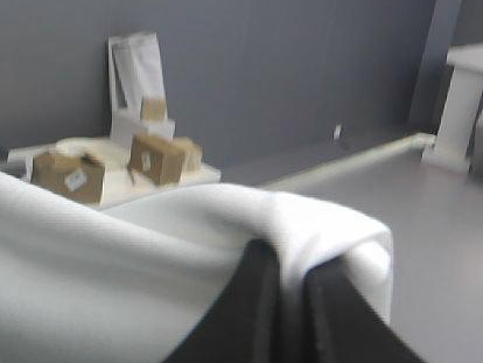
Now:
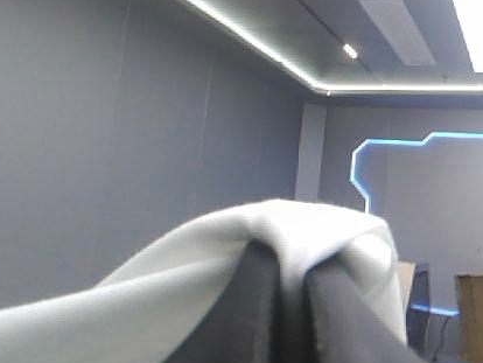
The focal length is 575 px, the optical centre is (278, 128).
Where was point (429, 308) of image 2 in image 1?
out of view
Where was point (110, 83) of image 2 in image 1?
out of view
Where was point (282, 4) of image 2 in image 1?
out of view
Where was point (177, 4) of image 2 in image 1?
out of view
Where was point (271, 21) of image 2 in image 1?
out of view
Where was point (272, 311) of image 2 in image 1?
on the gripper
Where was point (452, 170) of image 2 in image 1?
out of view
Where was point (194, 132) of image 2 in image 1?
out of view
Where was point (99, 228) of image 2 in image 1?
[251, 9]
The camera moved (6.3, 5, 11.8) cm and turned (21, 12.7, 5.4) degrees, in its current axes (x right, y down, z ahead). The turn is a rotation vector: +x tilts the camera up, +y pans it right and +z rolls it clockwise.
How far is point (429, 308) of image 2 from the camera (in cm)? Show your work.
Match in image 1: out of view, so can't triangulate
Depth by eye ≈ 509.5 cm
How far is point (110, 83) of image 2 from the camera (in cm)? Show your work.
Match in image 1: out of view, so can't triangulate
Depth by eye ≈ 325.2 cm
